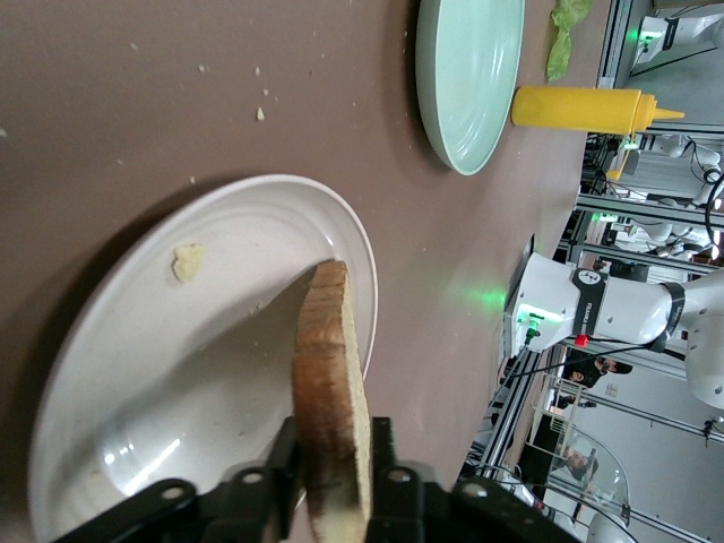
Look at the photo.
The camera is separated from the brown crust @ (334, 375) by 13.9 centimetres.
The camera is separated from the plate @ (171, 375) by 17.8 centimetres.
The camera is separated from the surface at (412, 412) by 49.3 centimetres.
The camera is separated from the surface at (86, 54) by 13.9 centimetres.
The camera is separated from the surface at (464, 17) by 35.6 centimetres.
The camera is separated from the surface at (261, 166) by 21.4 centimetres.
